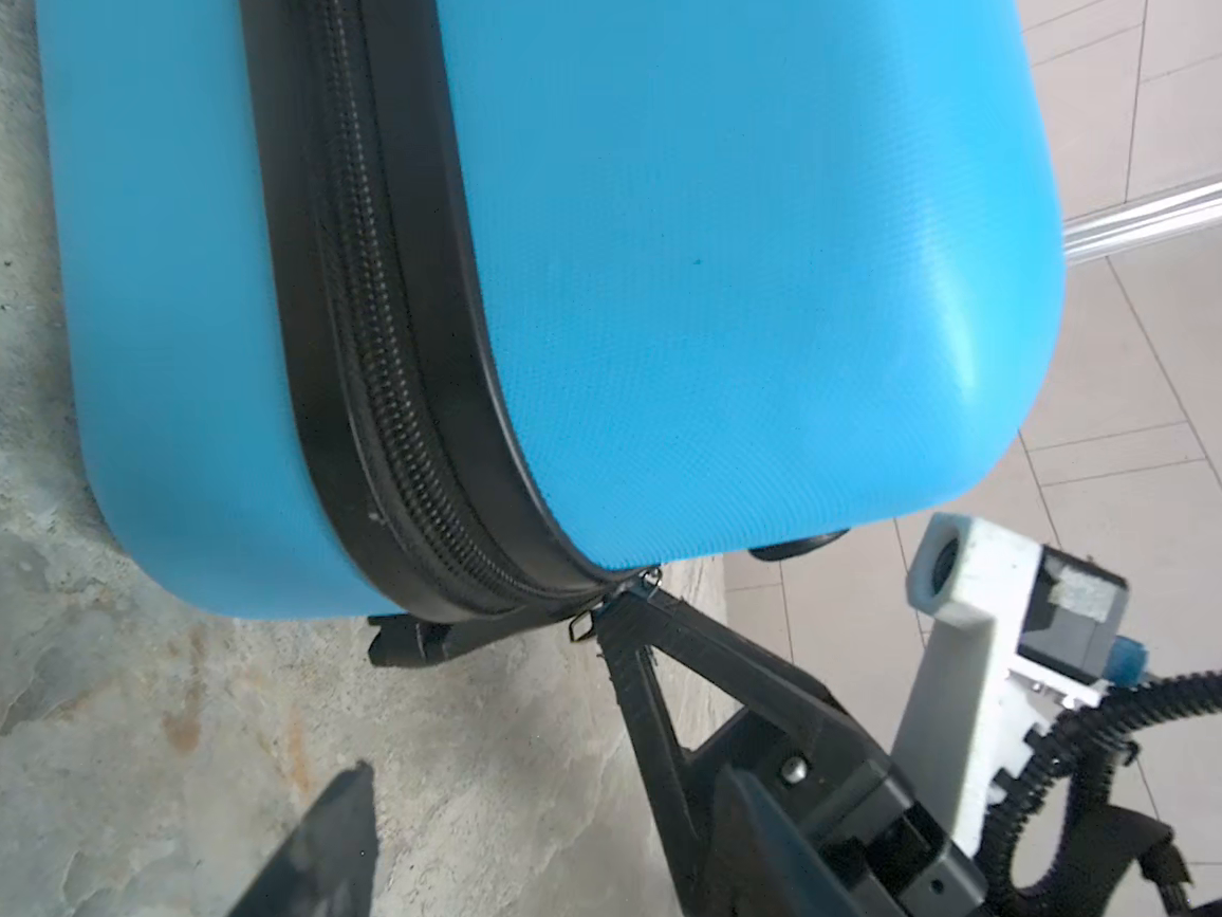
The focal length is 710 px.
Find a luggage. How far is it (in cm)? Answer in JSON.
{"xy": [554, 196], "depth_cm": 11.2}
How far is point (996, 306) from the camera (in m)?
0.104
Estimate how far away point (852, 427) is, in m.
0.108
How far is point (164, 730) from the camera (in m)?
0.185
